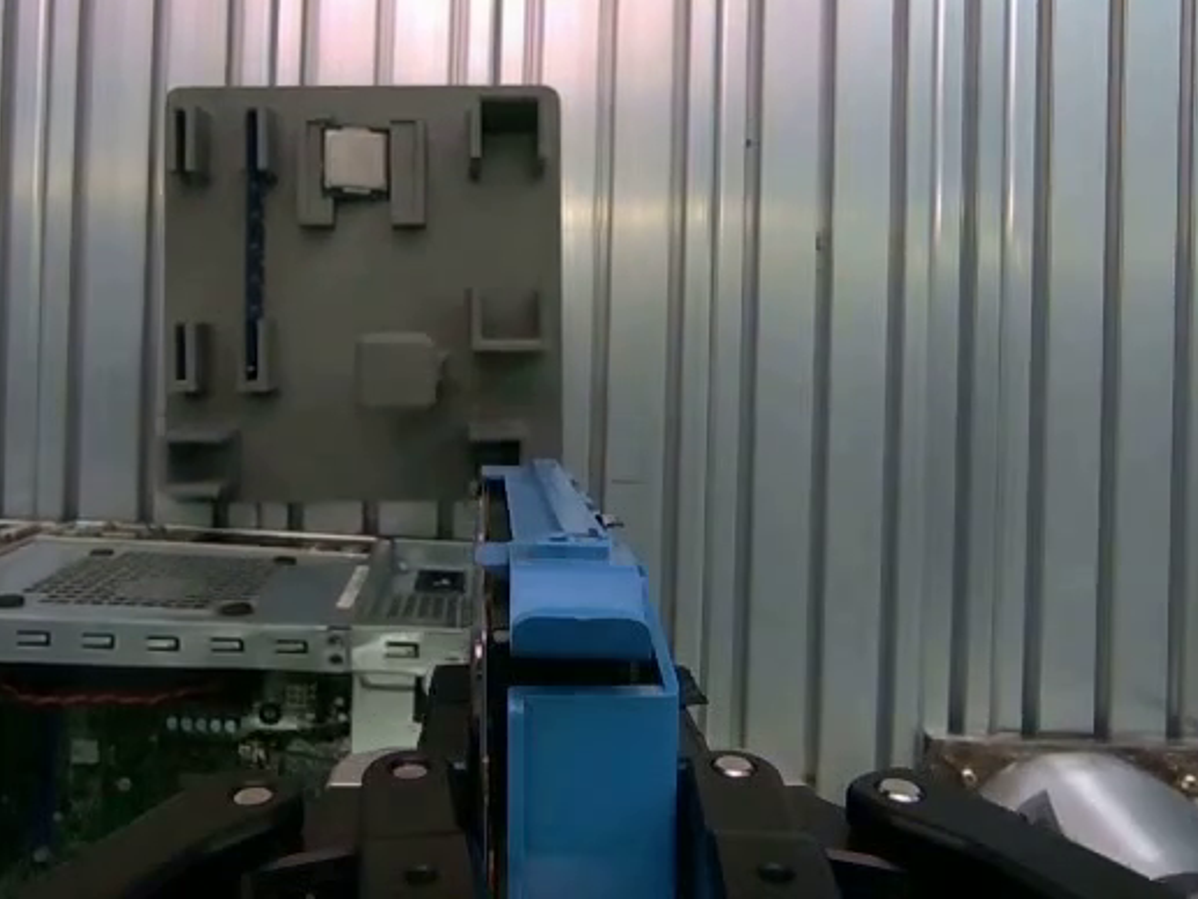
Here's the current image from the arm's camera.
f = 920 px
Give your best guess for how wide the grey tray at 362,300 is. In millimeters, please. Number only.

207

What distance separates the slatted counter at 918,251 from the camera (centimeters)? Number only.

49.6

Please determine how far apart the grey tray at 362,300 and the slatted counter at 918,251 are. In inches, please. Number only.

11.8

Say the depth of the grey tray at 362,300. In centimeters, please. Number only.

48.2

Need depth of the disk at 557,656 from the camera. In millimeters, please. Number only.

120

